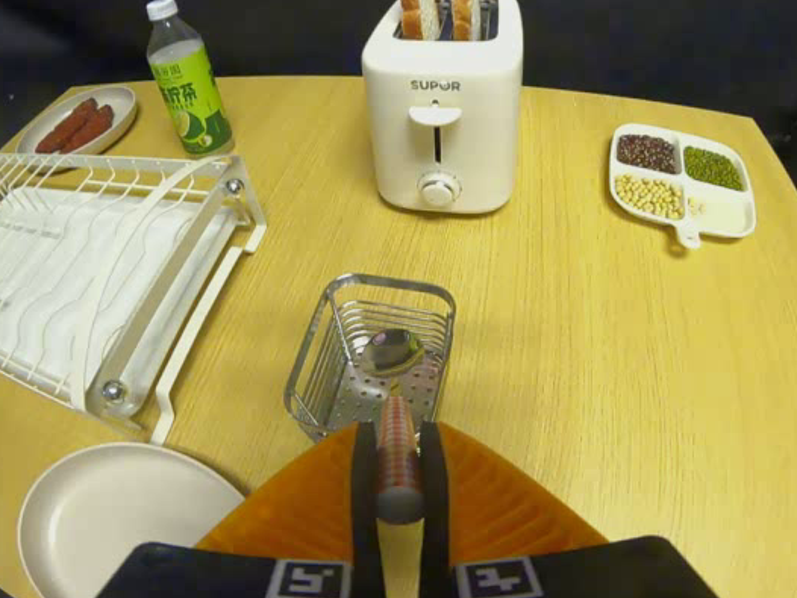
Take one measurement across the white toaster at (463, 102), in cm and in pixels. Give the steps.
Real size ≈ 11.5 cm
Opposite edges: (368, 102), (518, 102)
Size in pixels = 518 − 368 = 150 px
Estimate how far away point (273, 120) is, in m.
0.587
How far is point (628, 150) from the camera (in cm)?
47.5
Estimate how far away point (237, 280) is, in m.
0.407
